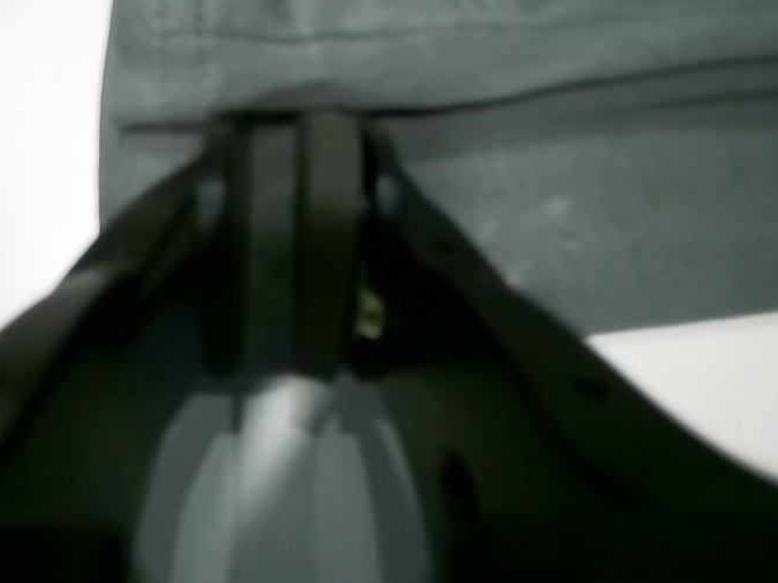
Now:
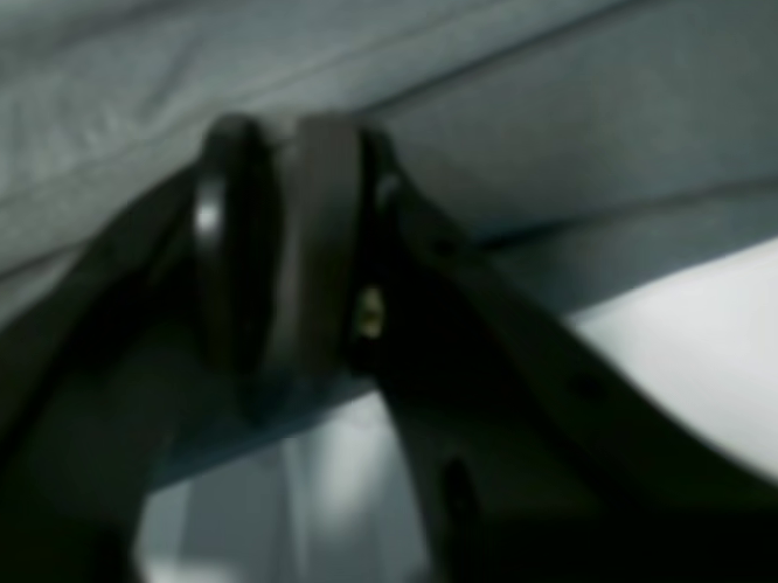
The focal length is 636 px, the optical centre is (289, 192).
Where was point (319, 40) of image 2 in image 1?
[732, 232]
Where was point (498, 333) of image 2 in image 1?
on the gripper
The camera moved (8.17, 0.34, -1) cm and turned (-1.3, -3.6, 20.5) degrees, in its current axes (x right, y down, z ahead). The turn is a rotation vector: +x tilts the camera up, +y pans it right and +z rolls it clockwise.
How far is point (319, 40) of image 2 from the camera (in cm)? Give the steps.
Match in image 1: (732, 232)
Lens distortion: small
Without the rotation = (732, 232) rotated by (1.3, 3.6, -20.5) degrees = (777, 47)
Parallax in x = 777 - 319 = 458 px
Pixels from centre = 777 - 289 = 488 px
Depth = (focal length * move right - pixels from centre * move ahead) / parallax = (636 * 8.17 - 488 * (-1)) / 458 = (5196.12 - (-488)) / 458 = 5684.12 / 458 = 12.4 cm
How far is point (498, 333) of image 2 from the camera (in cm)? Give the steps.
Match in image 1: it moves with the camera, so can't triangulate
Depth by eye: about 6.9 cm
